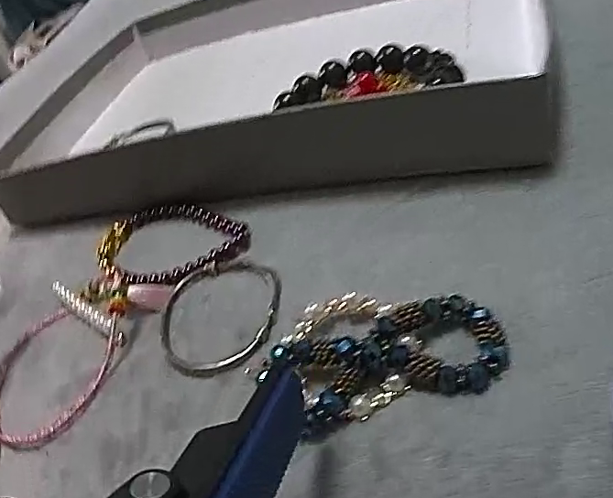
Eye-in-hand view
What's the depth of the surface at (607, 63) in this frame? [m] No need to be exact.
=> Roughly 0.22 metres from the viewpoint.
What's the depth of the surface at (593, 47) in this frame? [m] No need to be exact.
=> Roughly 0.24 metres from the viewpoint.
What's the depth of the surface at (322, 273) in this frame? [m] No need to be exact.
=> Roughly 0.19 metres from the viewpoint.
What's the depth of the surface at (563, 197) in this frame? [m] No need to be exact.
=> Roughly 0.17 metres from the viewpoint.
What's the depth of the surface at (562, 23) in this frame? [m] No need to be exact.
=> Roughly 0.26 metres from the viewpoint.
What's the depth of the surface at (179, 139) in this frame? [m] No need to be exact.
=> Roughly 0.22 metres from the viewpoint.
